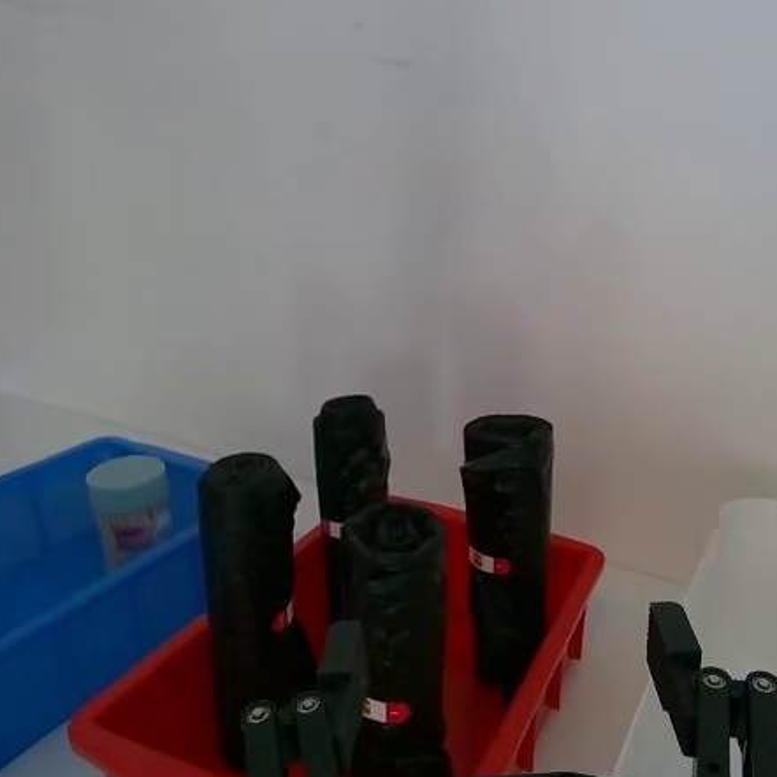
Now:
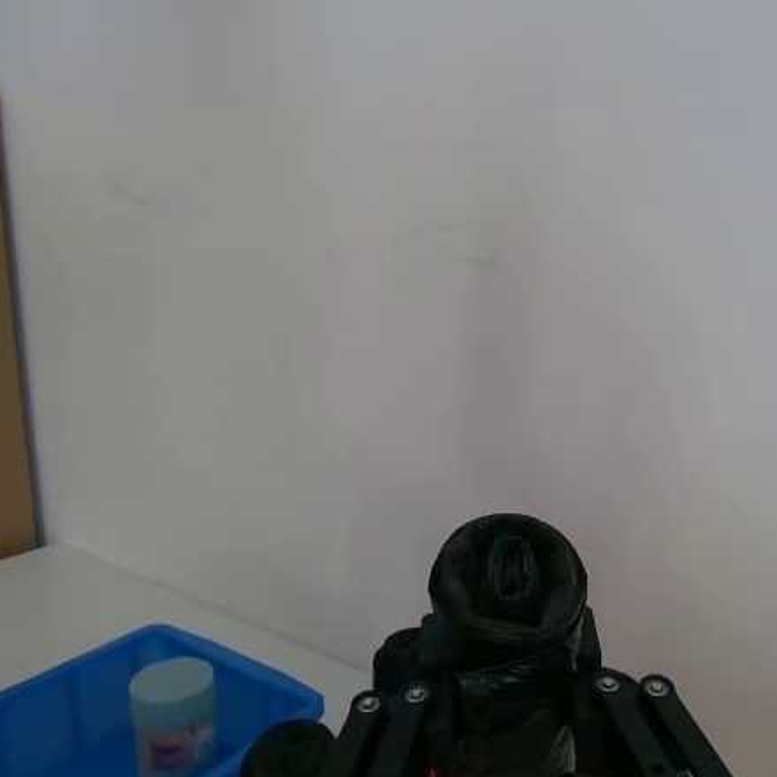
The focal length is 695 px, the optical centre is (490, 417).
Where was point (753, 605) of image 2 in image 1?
[654, 376]
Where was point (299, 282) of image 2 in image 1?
[213, 92]
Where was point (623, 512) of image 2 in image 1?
[539, 301]
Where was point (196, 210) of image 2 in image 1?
[92, 16]
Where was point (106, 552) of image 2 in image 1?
[43, 396]
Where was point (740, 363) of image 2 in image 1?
[642, 146]
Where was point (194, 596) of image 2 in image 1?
[138, 429]
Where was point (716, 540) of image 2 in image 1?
[622, 320]
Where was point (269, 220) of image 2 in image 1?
[174, 25]
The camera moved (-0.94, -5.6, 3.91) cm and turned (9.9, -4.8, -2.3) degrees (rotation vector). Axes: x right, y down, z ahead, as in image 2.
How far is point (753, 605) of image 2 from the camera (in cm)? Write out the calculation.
Match in image 1: (654, 376)
Lens distortion: small
Corrected for the turn = (654, 376) rotated by (-9.9, 4.8, 2.3) degrees = (717, 505)
Disparity in y = 505 - 605 = -100 px
Pixels from centre = 505 - 417 = 88 px
Depth = (focal length · move down - pixels from centre · move ahead) / disparity = (695 · (-5.6) - 88 · 3.91) / (-100) = (-3892 - 344.08) / (-100) = -4236.08 / (-100) = 42.4 cm
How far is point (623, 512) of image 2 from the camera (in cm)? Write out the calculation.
Match in image 1: (539, 301)
Lens distortion: small
Corrected for the turn = (539, 301) rotated by (-9.9, 4.8, 2.3) degrees = (599, 425)
Disparity in y = 425 - 512 = -87 px
Pixels from centre = 425 - 417 = 8 px
Depth = (focal length · move down - pixels from centre · move ahead) / disparity = (695 · (-5.6) - 8 · 3.91) / (-87) = (-3892 - 31.28) / (-87) = -3923.28 / (-87) = 45.1 cm
